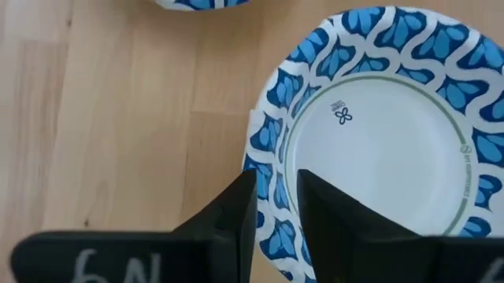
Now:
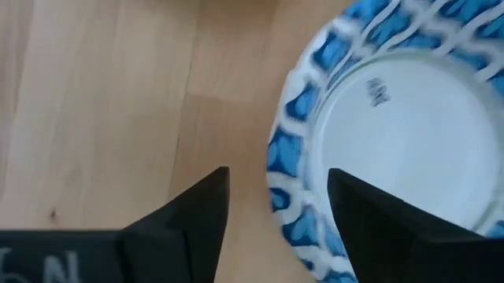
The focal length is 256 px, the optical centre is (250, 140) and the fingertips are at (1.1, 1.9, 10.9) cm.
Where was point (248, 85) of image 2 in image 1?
[243, 99]
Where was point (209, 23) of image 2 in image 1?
[206, 51]
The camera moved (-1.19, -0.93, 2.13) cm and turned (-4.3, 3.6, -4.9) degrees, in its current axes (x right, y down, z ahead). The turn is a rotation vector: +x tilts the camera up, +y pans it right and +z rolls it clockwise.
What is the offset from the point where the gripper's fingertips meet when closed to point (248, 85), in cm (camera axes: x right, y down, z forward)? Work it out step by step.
Match in image 1: (243, 99)
Lens distortion: small
Corrected for the turn = (243, 99) rotated by (4.3, -3.6, 4.9) degrees = (231, 78)
Disparity in x = 231 - 248 = -17 px
Pixels from centre = 231 - 250 = -19 px
Depth = (focal length * move right - pixels from centre * move ahead) / disparity = (256 * (-1.19) - (-19) * 2.13) / (-17) = (-304.64 - (-40.47)) / (-17) = -264.17 / (-17) = 15.5 cm
Right of the camera = (x - centre x) * depth / focal length = (248 - 250) * 15.5 / 256 = -0.1 cm
Down from the camera = (y - centre y) * depth / focal length = (85 - 140) * 15.5 / 256 = -3.3 cm
From the fingertips = (right, down, depth) - fingertips = (-0.1, -3.3, 15.5) - (1.1, 1.9, 10.9) = (-1.2, -5.2, 4.6) cm
Is that point where the fingertips would close? no
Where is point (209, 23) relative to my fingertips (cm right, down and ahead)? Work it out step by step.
Match in image 1: (206, 51)
Lens distortion: small
Corrected for the turn = (206, 51) rotated by (4.3, -3.6, 4.9) degrees = (197, 23)
Disparity in x = 197 - 209 = -12 px
Pixels from centre = 197 - 250 = -53 px
Depth = (focal length * move right - pixels from centre * move ahead) / disparity = (256 * (-1.19) - (-53) * 2.13) / (-12) = (-304.64 - (-112.89)) / (-12) = -191.75 / (-12) = 16.0 cm
Right of the camera = (x - centre x) * depth / focal length = (209 - 250) * 16.0 / 256 = -2.6 cm
Down from the camera = (y - centre y) * depth / focal length = (23 - 140) * 16.0 / 256 = -7.3 cm
From the fingertips = (right, down, depth) - fingertips = (-2.6, -7.3, 16.0) - (1.1, 1.9, 10.9) = (-3.7, -9.2, 5.1) cm
Is that point where the fingertips would close? no
